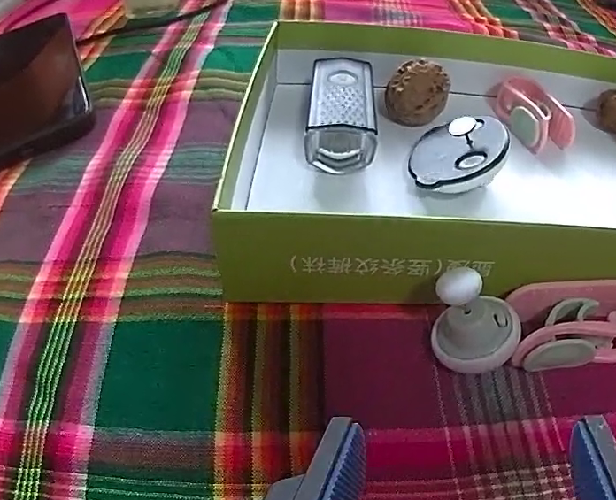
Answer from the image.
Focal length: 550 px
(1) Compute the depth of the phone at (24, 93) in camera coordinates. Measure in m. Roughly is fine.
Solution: I'd say 0.26 meters.
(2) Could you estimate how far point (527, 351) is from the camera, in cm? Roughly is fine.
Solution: Maybe 14 centimeters.
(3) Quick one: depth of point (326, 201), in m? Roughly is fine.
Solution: 0.20 meters.
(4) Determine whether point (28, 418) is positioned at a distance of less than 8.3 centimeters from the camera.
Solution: no
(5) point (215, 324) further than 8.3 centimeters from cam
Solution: yes
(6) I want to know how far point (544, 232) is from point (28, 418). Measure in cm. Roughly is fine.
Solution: Roughly 16 centimeters in a straight line.
